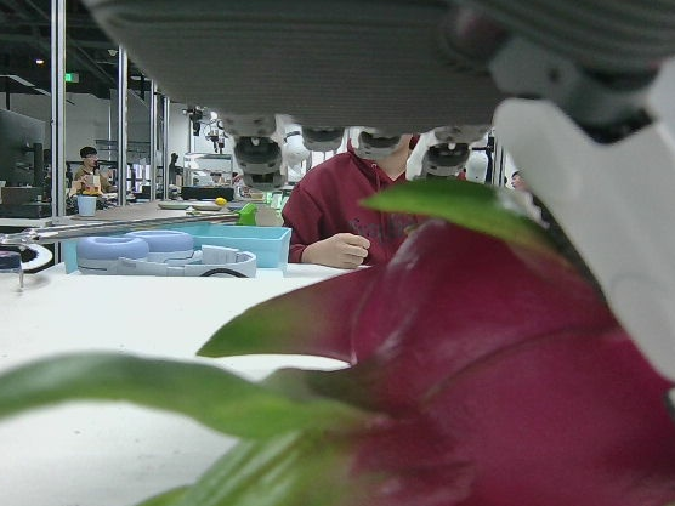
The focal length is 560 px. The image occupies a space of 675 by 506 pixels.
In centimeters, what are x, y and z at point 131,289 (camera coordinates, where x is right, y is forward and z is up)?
(-18.7, 50.4, -3.3)

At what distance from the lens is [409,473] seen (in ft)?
0.339

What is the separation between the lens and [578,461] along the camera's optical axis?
10.0cm

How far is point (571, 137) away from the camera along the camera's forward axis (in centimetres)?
8.0

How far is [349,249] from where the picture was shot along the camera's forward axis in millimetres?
1223

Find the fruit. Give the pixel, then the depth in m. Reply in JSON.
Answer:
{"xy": [514, 408], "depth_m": 0.103}

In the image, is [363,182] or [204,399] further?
[363,182]

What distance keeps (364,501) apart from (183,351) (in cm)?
25.4

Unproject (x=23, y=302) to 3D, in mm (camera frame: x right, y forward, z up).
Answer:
(-249, 438, -40)

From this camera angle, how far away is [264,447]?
0.104 metres

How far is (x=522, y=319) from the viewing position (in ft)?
0.342

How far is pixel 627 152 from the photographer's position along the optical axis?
0.253 ft

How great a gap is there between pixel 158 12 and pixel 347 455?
8.0 cm

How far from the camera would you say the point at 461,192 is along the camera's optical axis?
4.11 inches

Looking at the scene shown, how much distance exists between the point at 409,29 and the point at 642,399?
0.073 m

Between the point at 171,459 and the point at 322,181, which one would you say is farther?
the point at 322,181

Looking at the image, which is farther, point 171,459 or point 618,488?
point 171,459

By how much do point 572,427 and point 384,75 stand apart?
6.9 centimetres
